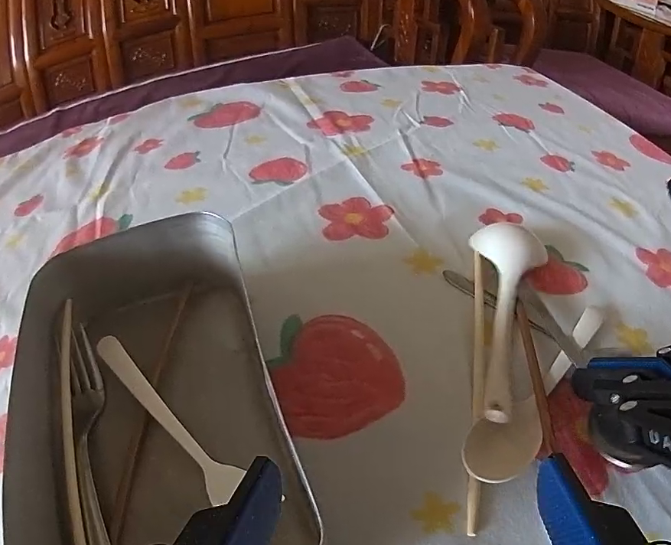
Give me the range from the camera to point column 662, row 80.
Answer:
Roughly 108.5 cm.
Please give distance of point column 453, row 185 from point column 662, row 80.
Answer:
Roughly 122.8 cm.
Is point column 343, row 159 or point column 306, row 225 the nearer one?
Answer:
Point column 306, row 225.
Find the distance between point column 453, row 185 and the camera.
Answer:
Roughly 38.1 cm.
Taking 10 cm as the threshold, is point column 372, row 383 beyond it from the camera? Return a boolean.
Answer:
True
Which is closer: point column 190, row 62, point column 468, row 306?
Answer:
Point column 468, row 306.
In the actual world, point column 343, row 159 is how far from point column 190, row 62?
Answer:
Roughly 90.8 cm.
